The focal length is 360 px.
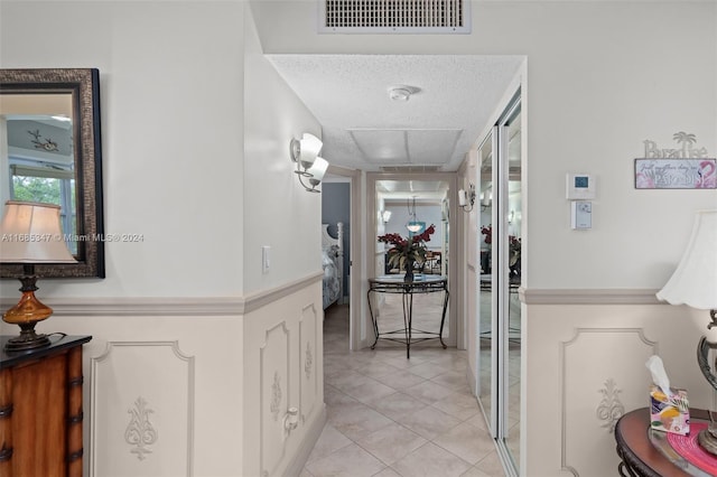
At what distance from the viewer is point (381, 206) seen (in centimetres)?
432

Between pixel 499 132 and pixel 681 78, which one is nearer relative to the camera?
pixel 681 78

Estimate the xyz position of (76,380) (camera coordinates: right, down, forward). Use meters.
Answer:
(-1.03, 0.52, 1.34)

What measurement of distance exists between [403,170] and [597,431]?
3.06 m

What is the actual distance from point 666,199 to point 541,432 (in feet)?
3.73

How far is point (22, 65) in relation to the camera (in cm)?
146

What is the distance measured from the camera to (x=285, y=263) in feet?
6.05

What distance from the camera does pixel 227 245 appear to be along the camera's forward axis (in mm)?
1430

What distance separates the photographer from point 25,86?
141cm

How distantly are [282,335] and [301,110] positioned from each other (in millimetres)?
1264

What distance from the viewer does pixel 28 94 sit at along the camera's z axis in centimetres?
142

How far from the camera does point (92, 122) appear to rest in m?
1.41

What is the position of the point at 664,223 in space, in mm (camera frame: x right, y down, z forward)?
(1310, -65, 1557)

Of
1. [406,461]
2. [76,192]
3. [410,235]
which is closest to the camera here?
[76,192]

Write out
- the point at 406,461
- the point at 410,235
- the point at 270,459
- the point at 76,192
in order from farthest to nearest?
1. the point at 410,235
2. the point at 406,461
3. the point at 270,459
4. the point at 76,192

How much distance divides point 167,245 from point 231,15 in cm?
95

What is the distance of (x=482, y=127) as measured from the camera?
8.27ft

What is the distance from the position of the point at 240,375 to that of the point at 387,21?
1622mm

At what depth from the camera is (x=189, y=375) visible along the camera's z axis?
1.45 meters

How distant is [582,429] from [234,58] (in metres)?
2.13

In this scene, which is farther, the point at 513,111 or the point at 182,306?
the point at 513,111

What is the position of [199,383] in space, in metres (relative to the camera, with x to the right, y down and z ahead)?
(-0.63, 0.58, 1.45)

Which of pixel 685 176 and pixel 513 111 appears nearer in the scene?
pixel 685 176
